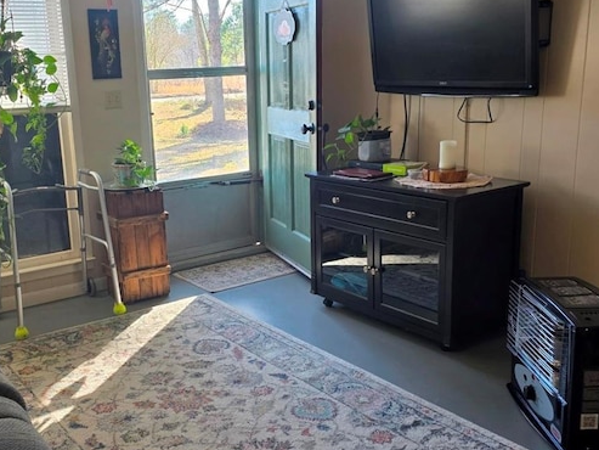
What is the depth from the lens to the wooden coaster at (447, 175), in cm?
320.9
